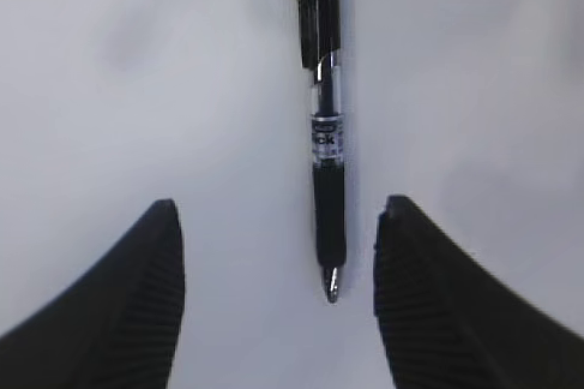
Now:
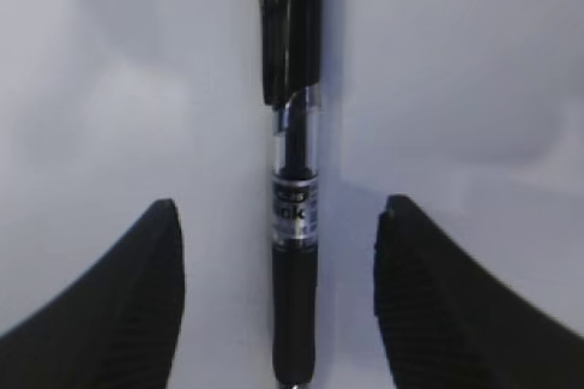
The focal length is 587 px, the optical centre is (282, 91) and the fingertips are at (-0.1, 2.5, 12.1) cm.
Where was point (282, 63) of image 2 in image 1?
[314, 38]
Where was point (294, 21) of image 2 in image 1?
[321, 9]
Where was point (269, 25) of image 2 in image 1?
[303, 13]
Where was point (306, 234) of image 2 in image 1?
[336, 155]
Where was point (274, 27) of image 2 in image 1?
[307, 14]
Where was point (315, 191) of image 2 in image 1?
[341, 125]
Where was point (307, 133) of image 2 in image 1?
[333, 84]
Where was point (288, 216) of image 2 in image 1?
[323, 142]
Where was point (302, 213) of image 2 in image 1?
[333, 139]
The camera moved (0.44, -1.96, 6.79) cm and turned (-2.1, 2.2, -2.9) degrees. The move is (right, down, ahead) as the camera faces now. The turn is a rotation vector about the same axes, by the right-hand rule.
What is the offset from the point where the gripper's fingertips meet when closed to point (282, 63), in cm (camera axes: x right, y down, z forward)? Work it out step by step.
In image 1: (314, 38)
Lens distortion: small
With the camera's turn undone = (314, 38) rotated by (2.1, -2.2, 2.9) degrees = (295, 17)
Disparity in y = 17 − 63 = -46 px
Pixels from centre = 17 − 91 = -74 px
Depth = (focal length × move down − pixels from centre × move ahead) / disparity = (587 × (-1.96) − (-74) × 6.79) / (-46) = (-1150.52 − (-502.46)) / (-46) = -648.06 / (-46) = 14.1 cm
Right of the camera = (x − centre x) × depth / focal length = (282 − 282) × 14.1 / 587 = 0.0 cm
Down from the camera = (y − centre y) × depth / focal length = (63 − 91) × 14.1 / 587 = -0.7 cm
Offset = (right, down, depth) − fingertips = (0.0, -0.7, 14.1) − (-0.1, 2.5, 12.1) = (0.1, -3.2, 2.0) cm
Between the fingers? no
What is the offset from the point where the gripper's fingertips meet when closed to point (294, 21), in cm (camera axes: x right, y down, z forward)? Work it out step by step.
In image 1: (321, 9)
Lens distortion: small
With the camera's turn undone = (321, 9) rotated by (2.1, -2.2, 2.9) degrees = (303, -11)
Disparity in y = -11 − 21 = -32 px
Pixels from centre = -11 − 91 = -102 px
Depth = (focal length × move down − pixels from centre × move ahead) / disparity = (587 × (-1.96) − (-102) × 6.79) / (-32) = (-1150.52 − (-692.58)) / (-32) = -457.94 / (-32) = 14.3 cm
Right of the camera = (x − centre x) × depth / focal length = (294 − 282) × 14.3 / 587 = 0.3 cm
Down from the camera = (y − centre y) × depth / focal length = (21 − 91) × 14.3 / 587 = -1.7 cm
Offset = (right, down, depth) − fingertips = (0.3, -1.7, 14.3) − (-0.1, 2.5, 12.1) = (0.4, -4.2, 2.2) cm
Between the fingers? no
